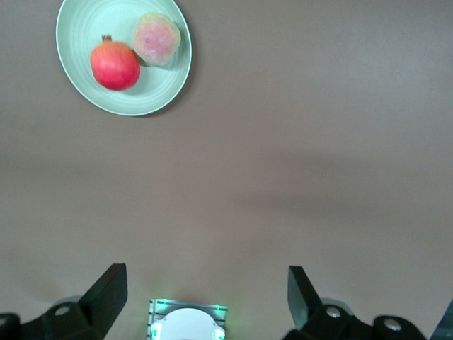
Measure the sideways offset of the pomegranate @ column 115, row 65 from the jaws. Measure in mm. Return JSON. Positive means left.
=> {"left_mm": 146}
How far does the hand have to reach forward to get level with the pomegranate @ column 115, row 65? Measure in mm. Return JSON.
=> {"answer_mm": 244}
